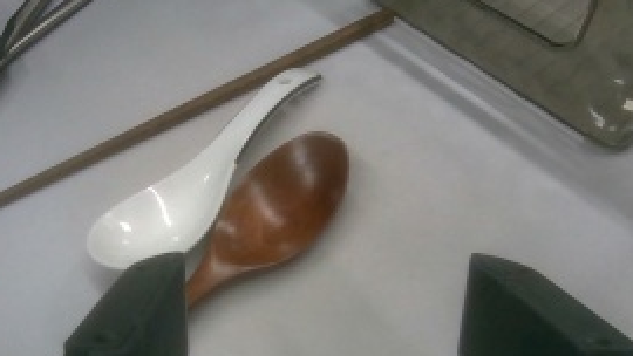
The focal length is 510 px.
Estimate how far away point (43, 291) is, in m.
0.206
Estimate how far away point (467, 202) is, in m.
0.202
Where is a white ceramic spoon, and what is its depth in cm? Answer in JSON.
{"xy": [153, 223], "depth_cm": 20.3}
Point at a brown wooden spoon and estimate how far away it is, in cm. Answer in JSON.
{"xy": [280, 207], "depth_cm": 19.0}
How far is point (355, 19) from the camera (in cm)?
26.1
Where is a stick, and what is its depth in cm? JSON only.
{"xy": [376, 22], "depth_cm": 25.7}
